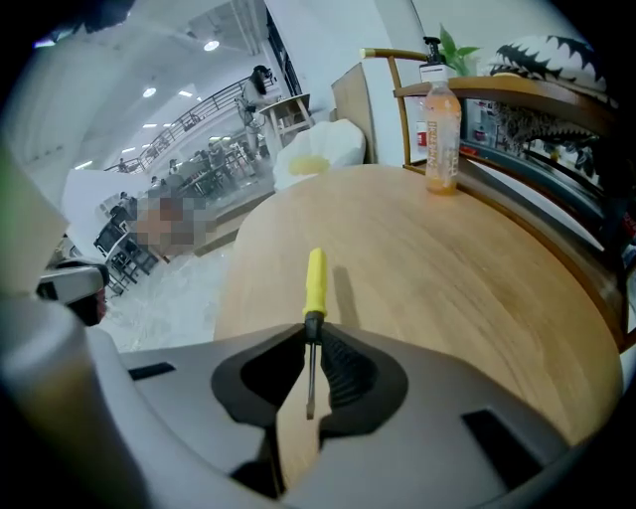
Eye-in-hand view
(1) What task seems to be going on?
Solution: The gripper seems to be picking up or holding a screwdriver over a table.
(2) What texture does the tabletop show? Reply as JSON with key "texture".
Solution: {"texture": "wood grain"}
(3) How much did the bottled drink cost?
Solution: Can't tell from the photo.
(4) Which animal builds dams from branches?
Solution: The beaver
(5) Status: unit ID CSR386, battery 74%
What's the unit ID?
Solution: CSR386
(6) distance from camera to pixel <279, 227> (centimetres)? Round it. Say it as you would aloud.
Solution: thirty-three centimetres
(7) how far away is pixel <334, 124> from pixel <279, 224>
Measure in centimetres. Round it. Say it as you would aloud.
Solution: one hundred thirty-three centimetres
